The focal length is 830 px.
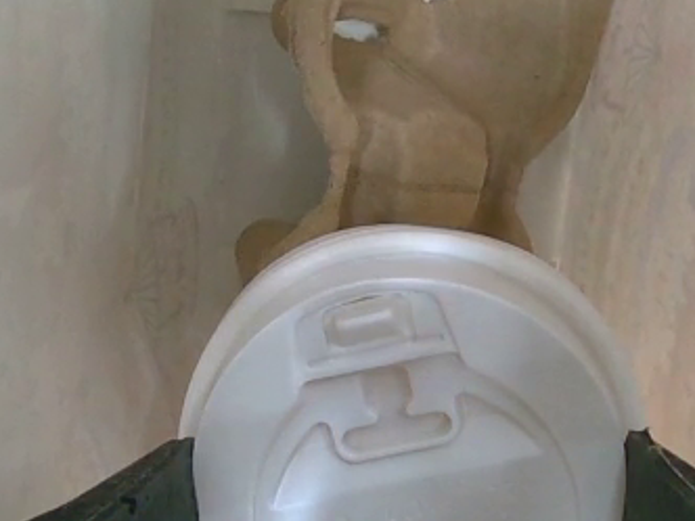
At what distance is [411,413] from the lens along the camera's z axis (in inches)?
5.44

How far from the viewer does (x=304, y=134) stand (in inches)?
9.98

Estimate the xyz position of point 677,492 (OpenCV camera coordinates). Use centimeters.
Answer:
(4.7, 3.3, 11.0)

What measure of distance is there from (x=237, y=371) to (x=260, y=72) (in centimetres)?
13.5

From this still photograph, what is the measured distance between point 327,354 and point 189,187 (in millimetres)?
133

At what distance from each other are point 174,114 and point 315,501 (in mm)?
141

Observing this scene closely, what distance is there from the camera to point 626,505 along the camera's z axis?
0.14 metres

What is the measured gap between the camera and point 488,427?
0.14 metres

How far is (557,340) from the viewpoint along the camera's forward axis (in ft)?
0.44

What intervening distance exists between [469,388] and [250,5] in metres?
0.15

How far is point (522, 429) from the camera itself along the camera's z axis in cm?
13.7

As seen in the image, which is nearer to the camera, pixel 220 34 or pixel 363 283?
pixel 363 283

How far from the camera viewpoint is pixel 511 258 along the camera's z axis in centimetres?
13.9

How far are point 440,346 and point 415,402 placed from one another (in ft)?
0.04

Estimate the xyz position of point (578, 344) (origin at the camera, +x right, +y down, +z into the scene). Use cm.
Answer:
(3.9, 1.4, 13.7)

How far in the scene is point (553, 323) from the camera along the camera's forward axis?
0.14 m

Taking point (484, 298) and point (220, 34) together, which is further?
point (220, 34)

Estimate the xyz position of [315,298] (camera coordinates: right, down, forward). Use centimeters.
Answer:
(-0.5, 0.6, 13.5)

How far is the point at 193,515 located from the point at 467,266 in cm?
6.3

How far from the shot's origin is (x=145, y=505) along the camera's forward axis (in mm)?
116
